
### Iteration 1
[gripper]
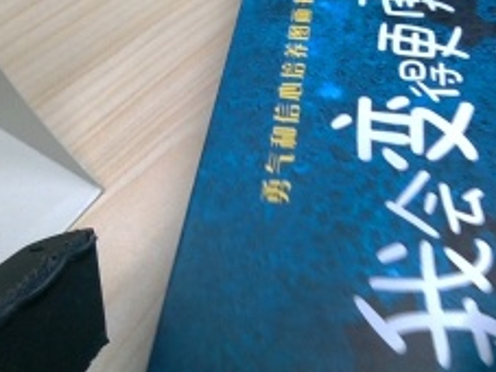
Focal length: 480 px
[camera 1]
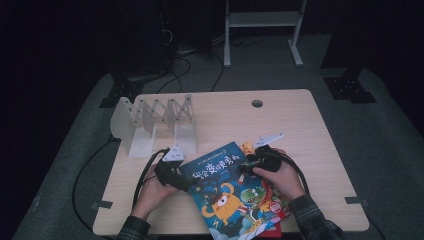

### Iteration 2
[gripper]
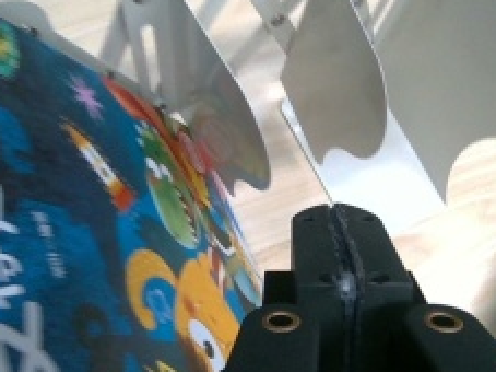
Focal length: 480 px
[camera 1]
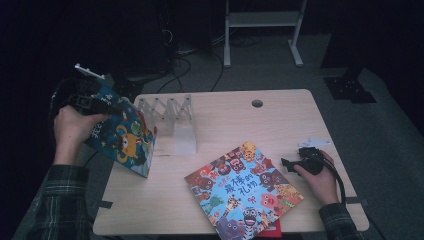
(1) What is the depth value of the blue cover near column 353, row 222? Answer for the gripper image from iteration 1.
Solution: around 11cm
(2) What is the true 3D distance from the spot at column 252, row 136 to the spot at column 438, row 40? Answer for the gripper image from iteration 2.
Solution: around 15cm
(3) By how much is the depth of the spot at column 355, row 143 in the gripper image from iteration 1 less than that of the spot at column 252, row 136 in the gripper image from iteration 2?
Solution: 12cm
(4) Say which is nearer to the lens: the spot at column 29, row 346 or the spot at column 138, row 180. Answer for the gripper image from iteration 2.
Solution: the spot at column 29, row 346
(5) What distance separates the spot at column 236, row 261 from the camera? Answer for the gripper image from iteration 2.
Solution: around 31cm
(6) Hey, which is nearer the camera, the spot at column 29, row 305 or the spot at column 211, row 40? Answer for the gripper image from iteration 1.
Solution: the spot at column 29, row 305
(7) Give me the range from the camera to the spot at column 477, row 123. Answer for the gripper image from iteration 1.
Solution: around 13cm
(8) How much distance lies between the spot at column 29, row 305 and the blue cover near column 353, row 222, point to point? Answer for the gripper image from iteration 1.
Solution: around 7cm
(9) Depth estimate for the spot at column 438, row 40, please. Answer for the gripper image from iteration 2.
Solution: around 31cm
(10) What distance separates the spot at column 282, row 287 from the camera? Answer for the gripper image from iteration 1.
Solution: around 10cm
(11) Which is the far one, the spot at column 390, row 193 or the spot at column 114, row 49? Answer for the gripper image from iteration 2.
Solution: the spot at column 390, row 193
